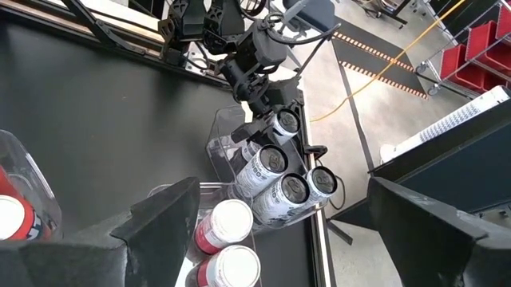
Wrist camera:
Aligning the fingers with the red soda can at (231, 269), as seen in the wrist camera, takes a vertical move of 9 in down.
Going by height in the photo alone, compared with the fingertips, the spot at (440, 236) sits lower.
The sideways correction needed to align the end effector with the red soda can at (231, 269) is 2 in left.
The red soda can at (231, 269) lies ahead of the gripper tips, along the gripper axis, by 7 in.
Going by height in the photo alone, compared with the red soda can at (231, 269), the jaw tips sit higher.
